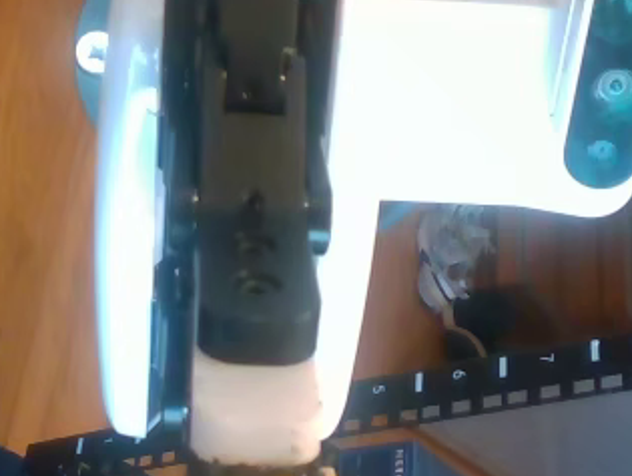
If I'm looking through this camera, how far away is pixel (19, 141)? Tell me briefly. About 2.08 m.
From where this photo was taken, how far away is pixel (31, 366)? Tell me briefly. The camera is 2.00 m from pixel (31, 366).
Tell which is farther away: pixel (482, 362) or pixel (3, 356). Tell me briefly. Pixel (3, 356) is the farther one.
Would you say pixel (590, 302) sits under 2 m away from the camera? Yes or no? no
